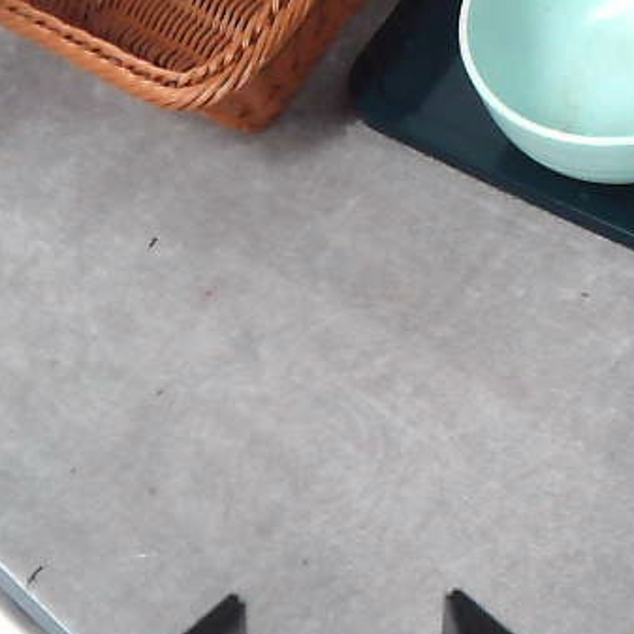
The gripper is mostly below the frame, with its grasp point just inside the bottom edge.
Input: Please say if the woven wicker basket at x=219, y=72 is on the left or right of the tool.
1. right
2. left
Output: 2
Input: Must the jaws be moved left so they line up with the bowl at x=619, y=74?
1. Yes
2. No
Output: 2
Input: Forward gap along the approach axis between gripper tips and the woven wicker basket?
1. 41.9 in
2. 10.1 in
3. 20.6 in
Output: 2
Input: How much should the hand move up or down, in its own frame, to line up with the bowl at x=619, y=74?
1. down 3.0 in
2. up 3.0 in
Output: 2
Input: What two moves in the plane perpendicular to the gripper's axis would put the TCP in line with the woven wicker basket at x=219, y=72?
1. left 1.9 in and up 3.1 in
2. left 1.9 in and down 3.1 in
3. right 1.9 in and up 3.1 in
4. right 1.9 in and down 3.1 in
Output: 1
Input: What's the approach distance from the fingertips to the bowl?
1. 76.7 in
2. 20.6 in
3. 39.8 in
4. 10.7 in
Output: 4
